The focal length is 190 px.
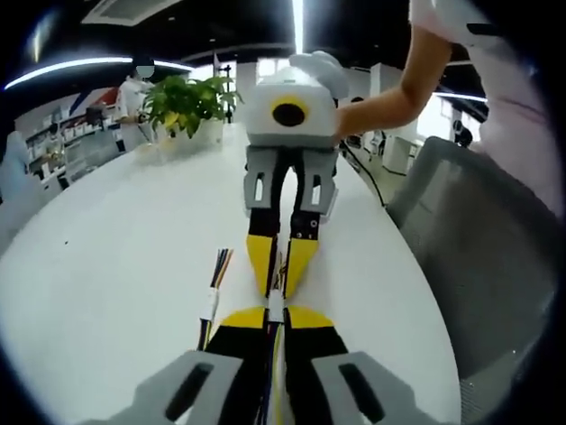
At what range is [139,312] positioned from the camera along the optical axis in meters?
0.129

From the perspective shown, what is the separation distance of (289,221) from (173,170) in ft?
1.342

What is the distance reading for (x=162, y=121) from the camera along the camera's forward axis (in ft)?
1.770

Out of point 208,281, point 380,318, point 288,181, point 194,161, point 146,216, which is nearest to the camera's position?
point 380,318

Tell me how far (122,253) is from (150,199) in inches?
6.46

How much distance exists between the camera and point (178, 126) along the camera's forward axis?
53.2 centimetres

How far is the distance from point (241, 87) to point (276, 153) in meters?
5.566

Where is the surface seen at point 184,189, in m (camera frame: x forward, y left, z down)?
(0.366, 0.209, -0.051)

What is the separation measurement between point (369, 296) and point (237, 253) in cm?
15.6

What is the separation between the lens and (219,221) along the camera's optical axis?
27.0 centimetres

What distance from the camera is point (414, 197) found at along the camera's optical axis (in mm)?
278

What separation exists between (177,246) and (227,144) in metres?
0.643

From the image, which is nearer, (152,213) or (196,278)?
(196,278)

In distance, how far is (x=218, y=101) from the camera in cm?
57.0

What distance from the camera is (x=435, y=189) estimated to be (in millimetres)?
237

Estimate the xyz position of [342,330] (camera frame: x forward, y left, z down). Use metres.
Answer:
(0.136, -0.052, 0.101)

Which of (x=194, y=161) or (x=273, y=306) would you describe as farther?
(x=194, y=161)

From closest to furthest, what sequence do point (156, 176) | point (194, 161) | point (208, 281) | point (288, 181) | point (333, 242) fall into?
point (208, 281)
point (333, 242)
point (288, 181)
point (156, 176)
point (194, 161)

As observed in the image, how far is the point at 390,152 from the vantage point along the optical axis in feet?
10.008

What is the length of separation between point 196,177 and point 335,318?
1.383 feet

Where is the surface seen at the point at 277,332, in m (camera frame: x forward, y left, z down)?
(0.102, 0.003, 0.075)

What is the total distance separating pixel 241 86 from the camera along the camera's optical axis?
14.394ft

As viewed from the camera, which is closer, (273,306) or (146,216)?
(273,306)
